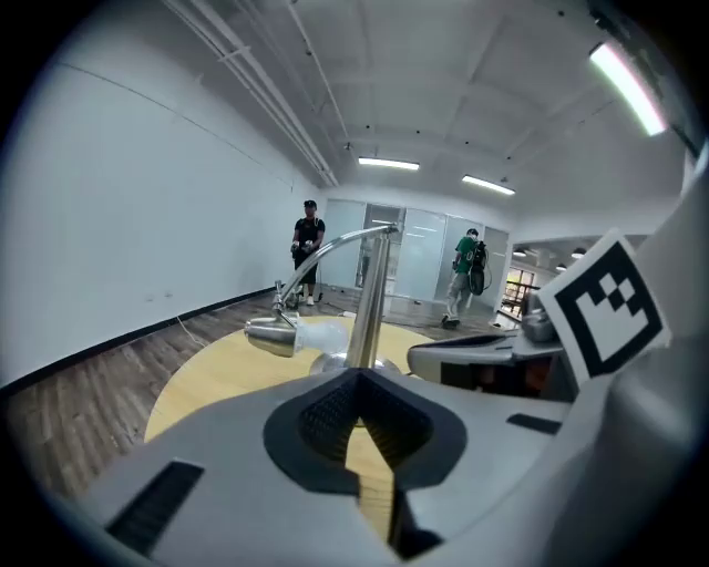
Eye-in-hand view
In the comparison between the spot at pixel x=431, y=287 and the upright pole near x=368, y=298, the closer to the camera is the upright pole near x=368, y=298.
The real-world distance between the upright pole near x=368, y=298 and the spot at pixel x=431, y=287 is approximately 450cm.
The direct distance between the spot at pixel x=249, y=294 and the spot at pixel x=409, y=285 works out to 370cm.
A straight line from the spot at pixel x=224, y=234 to the spot at pixel x=455, y=161 would be 496cm long.
Along the camera's viewing axis, the spot at pixel x=455, y=161 is 318cm out.
The z-distance from the camera to the spot at pixel x=224, y=234 is 184cm.
